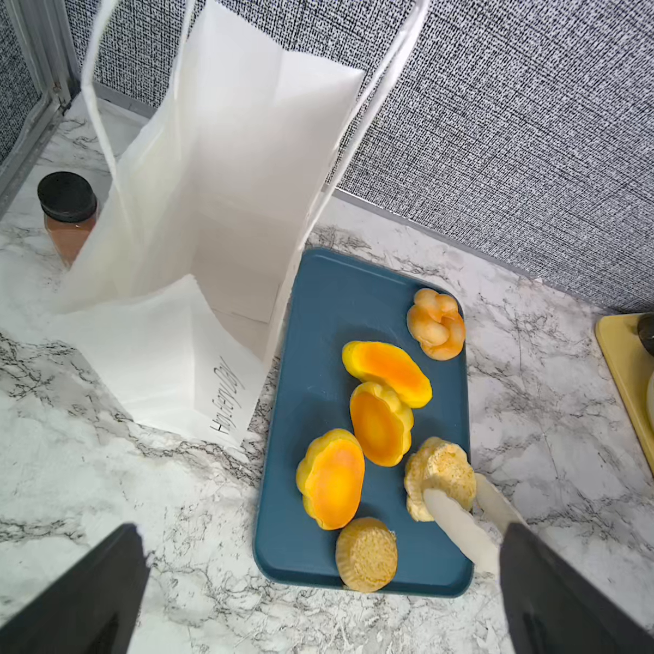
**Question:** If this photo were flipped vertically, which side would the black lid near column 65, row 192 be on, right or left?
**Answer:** left

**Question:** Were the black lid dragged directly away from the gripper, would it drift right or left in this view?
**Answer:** left

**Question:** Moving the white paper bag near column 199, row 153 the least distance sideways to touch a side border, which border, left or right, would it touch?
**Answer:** left

